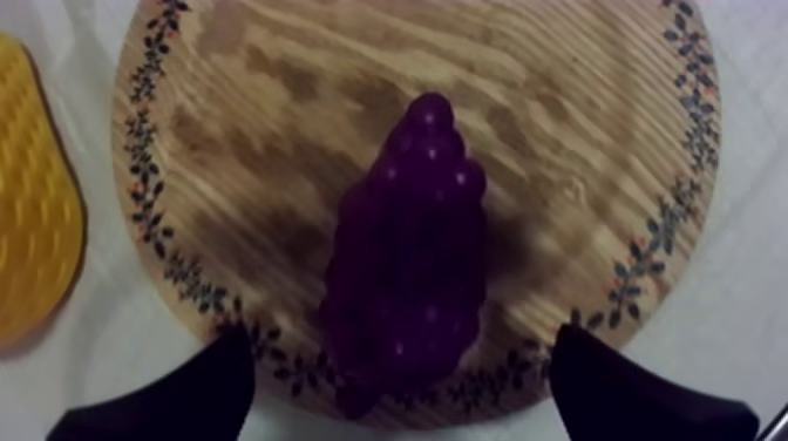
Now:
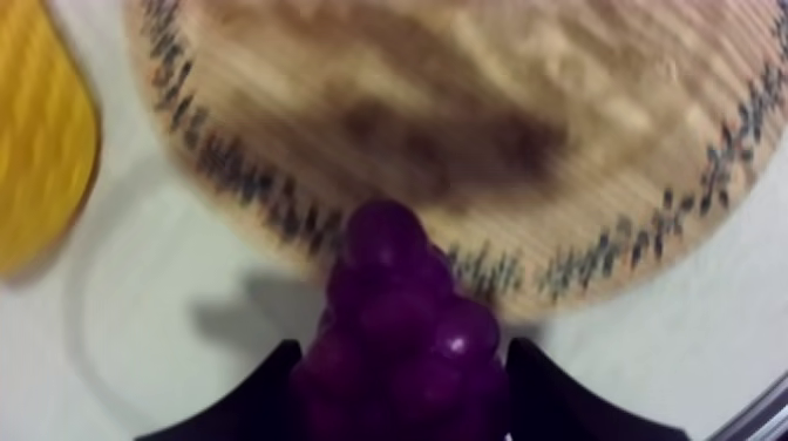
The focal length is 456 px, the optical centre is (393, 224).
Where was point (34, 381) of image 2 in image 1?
out of view
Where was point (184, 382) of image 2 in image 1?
out of view
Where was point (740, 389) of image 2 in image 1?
out of view
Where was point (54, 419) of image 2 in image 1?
out of view
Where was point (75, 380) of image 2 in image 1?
out of view
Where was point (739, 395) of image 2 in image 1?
out of view
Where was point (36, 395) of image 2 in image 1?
out of view
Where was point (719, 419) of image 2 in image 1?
out of view
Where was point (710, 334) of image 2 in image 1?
out of view
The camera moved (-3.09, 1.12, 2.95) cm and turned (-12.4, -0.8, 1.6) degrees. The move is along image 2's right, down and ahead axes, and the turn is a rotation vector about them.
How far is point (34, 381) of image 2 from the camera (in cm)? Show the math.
In image 1: out of view, so can't triangulate
Depth by eye ≈ 33.4 cm
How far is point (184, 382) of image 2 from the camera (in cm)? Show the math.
In image 1: out of view, so can't triangulate
Depth by eye ≈ 27.8 cm
